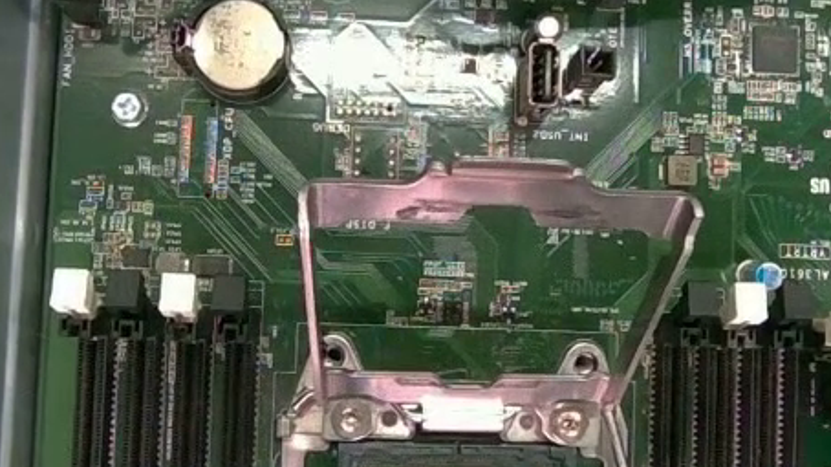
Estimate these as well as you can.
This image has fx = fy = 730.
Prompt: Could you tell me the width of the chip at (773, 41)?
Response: Approx. 11 mm

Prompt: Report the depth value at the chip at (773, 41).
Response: Approx. 169 mm

